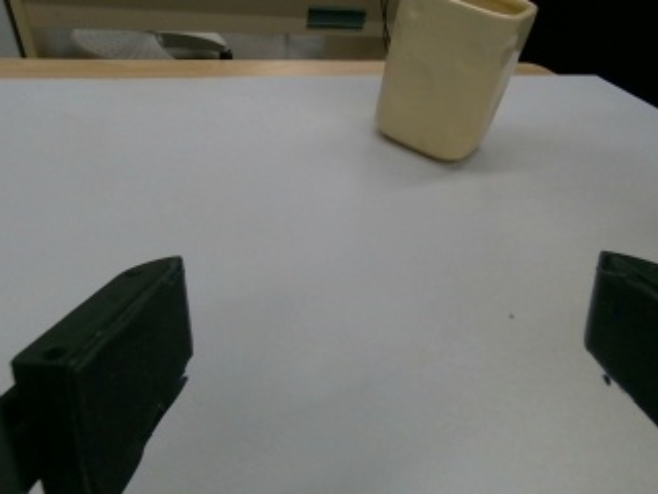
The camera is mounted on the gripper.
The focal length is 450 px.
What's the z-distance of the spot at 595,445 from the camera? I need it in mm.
183

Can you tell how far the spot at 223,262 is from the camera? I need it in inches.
9.1

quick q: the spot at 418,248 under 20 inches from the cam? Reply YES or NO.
YES

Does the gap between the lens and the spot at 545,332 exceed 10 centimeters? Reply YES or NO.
YES

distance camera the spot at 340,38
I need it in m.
1.602

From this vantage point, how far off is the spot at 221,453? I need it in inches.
6.3

